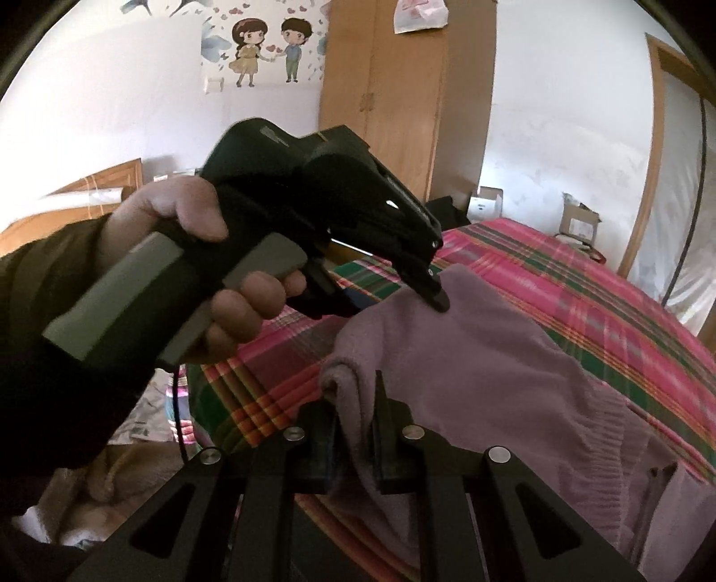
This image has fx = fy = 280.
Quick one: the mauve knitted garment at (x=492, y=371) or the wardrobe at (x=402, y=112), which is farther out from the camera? wardrobe
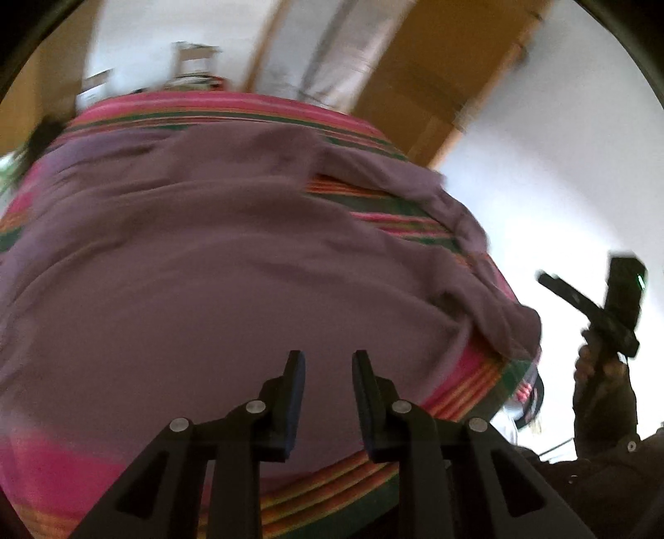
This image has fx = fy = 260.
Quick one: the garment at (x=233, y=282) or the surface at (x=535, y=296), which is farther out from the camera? surface at (x=535, y=296)
